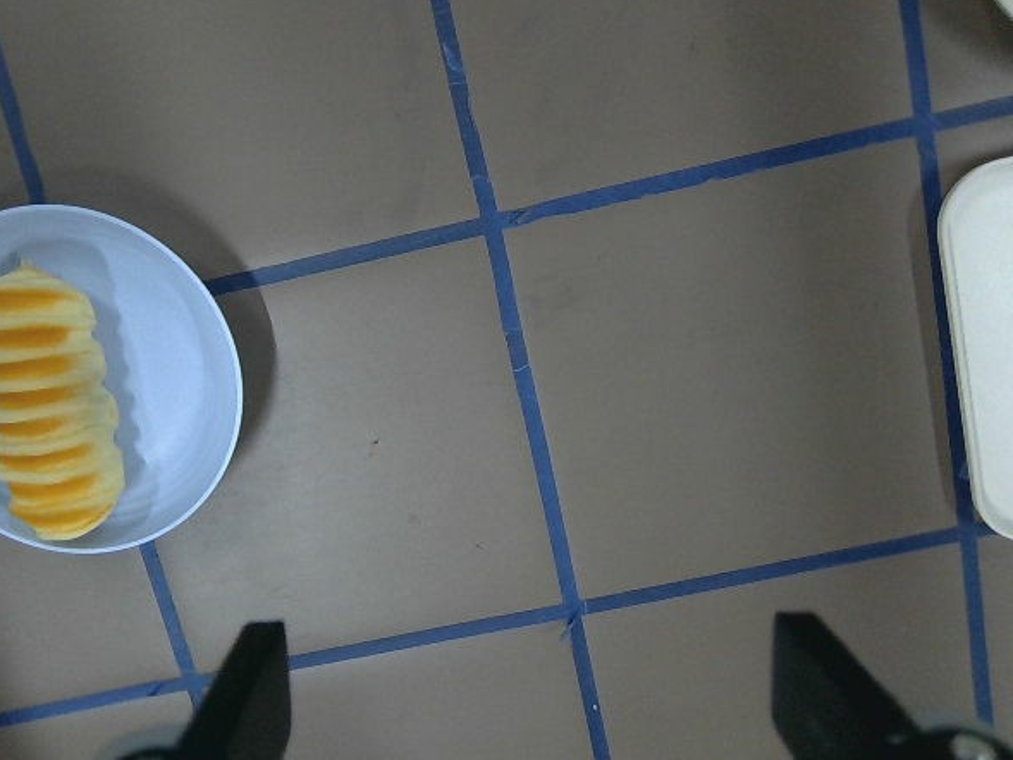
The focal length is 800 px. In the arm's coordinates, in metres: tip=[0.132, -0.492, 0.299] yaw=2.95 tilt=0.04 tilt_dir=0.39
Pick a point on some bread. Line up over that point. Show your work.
Bread: pixel (52, 411)
Where the gripper would land: (506, 377)
Gap right in the image ≈ -0.244 m
Gap up in the image ≈ -0.007 m
Image right, in the arm's axes = (cos(yaw), sin(yaw)) = (cos(2.95), sin(2.95)) = (-0.982, 0.190)
Image up, in the arm's axes = (-sin(yaw), cos(yaw)) = (-0.190, -0.982)
Move = gap right × image right + gap up × image up = -0.244 × (-0.982, 0.190) + (-0.007) × (-0.190, -0.982) = (0.241, -0.039) m
Goal = tip + move = (0.132, -0.492) + (0.241, -0.039) = (0.373, -0.531) m
Length of the move = √(0.241² + (-0.039)²) = 0.244 m
Lined up before moving (within 0.02 m)? 0.244 ≥ 0.02, so no
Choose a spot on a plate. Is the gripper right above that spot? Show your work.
Plate: pixel (162, 330)
Where the gripper would land: (506, 377)
Gap right in the image ≈ -0.197 m
Gap up in the image ≈ 0.032 m
Image right, in the arm's axes = (cos(yaw), sin(yaw)) = (cos(2.95), sin(2.95)) = (-0.982, 0.190)
Image up, in the arm's axes = (-sin(yaw), cos(yaw)) = (-0.190, -0.982)
Move = gap right × image right + gap up × image up = -0.197 × (-0.982, 0.190) + 0.032 × (-0.190, -0.982) = (0.187, -0.069) m
Goal = tip + move = (0.132, -0.492) + (0.187, -0.069) = (0.319, -0.561) m
Length of the move = √(0.187² + (-0.069)²) = 0.199 m
Lined up (within 0.02 m)? 0.199 ≥ 0.02, so no
